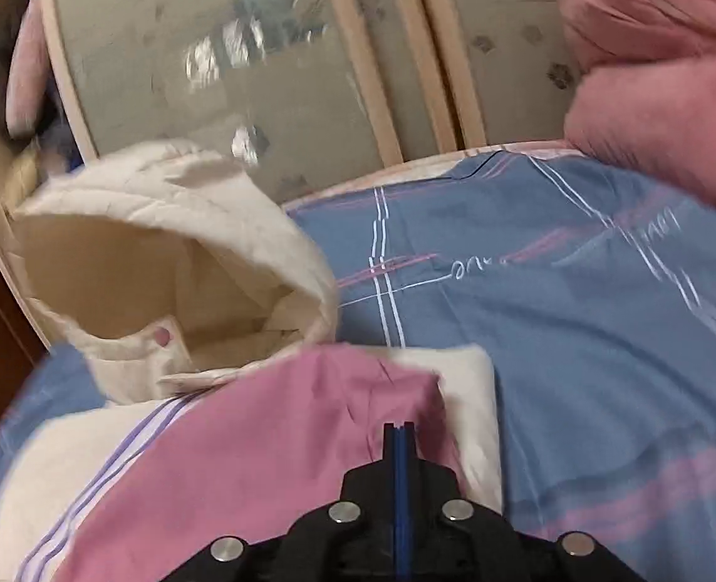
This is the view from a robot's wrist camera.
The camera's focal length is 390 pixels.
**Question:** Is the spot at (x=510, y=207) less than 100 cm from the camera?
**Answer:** yes

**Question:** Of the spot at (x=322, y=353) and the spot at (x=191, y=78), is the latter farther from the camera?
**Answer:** yes

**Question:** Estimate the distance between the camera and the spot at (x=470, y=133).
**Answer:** The picture puts the spot at (x=470, y=133) at a depth of 91.2 cm.

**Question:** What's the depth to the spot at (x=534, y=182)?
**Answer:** The scene depth at the spot at (x=534, y=182) is 58.7 cm.

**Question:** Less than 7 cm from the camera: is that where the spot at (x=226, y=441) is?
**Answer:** no

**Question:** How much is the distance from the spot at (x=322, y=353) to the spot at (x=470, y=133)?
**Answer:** Going straight from the spot at (x=322, y=353) to the spot at (x=470, y=133) covers 89.5 cm.

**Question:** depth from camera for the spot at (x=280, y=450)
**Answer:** The spot at (x=280, y=450) sits 16.6 cm from the camera.

